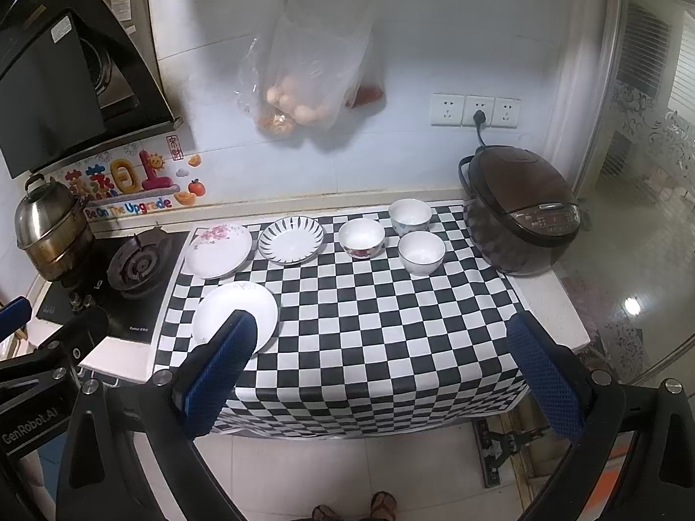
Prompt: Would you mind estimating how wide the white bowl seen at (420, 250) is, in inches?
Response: 4.0 inches

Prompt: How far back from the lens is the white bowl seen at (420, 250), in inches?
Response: 26.3 inches

